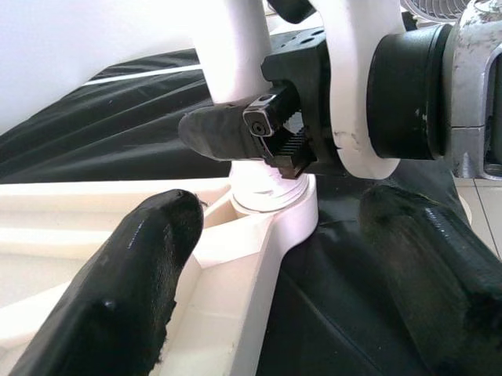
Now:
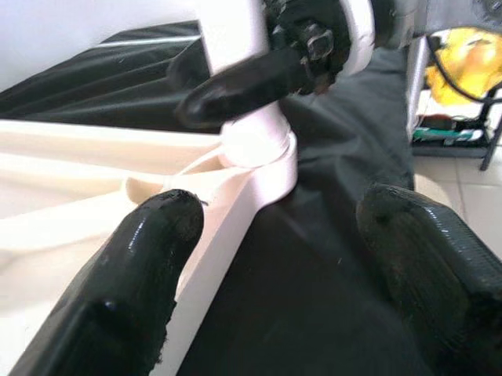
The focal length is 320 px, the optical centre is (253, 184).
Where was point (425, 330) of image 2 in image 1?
on the gripper
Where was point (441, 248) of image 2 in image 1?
on the gripper
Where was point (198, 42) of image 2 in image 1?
[190, 78]
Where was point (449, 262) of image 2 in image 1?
on the gripper
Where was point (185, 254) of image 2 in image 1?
on the gripper
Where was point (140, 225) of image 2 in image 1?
on the gripper
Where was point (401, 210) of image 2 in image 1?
on the gripper
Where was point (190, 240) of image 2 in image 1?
on the gripper
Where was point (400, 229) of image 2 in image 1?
on the gripper
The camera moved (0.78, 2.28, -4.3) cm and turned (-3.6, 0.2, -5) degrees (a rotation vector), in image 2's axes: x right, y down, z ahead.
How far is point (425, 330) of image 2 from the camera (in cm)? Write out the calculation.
Match in image 1: it moves with the camera, so can't triangulate
Depth by eye ≈ 6.9 cm
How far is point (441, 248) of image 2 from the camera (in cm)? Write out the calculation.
Match in image 1: it moves with the camera, so can't triangulate
Depth by eye ≈ 6.5 cm
